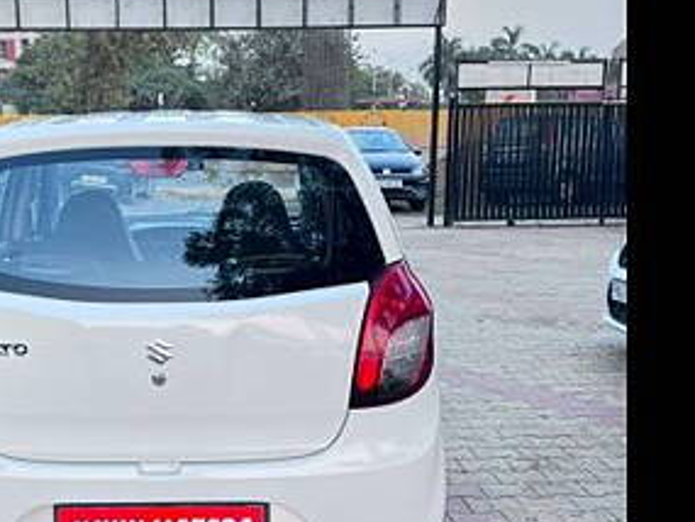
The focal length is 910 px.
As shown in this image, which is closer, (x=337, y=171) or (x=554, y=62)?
(x=337, y=171)

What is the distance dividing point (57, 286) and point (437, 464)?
117 centimetres

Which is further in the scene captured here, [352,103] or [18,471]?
[352,103]

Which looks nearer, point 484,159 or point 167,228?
point 167,228

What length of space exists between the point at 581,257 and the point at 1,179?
10515 millimetres

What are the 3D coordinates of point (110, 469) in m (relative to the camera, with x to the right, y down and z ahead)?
(-0.60, 0.53, 2.25)

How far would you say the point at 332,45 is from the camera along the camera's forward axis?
124 feet

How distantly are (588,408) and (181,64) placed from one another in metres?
31.2

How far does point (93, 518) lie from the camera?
87.7 inches

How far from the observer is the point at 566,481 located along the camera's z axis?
444cm

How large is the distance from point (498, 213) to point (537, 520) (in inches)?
457

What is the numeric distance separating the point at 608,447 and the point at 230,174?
3136 mm

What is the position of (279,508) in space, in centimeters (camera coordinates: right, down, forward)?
(-17, 63, 232)

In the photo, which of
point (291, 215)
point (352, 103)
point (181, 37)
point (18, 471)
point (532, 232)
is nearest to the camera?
point (18, 471)

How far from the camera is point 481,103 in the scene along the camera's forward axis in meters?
15.3

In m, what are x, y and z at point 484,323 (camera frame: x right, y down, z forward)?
(1.15, 0.54, 8.13)

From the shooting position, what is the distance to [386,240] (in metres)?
2.62

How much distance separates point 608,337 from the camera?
774 cm

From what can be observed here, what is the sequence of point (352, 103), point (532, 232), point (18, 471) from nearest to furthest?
point (18, 471), point (532, 232), point (352, 103)

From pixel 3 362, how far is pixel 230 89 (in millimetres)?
35537

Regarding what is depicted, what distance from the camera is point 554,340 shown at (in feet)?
24.9

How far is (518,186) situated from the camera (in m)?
15.3

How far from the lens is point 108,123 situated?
2.63 m
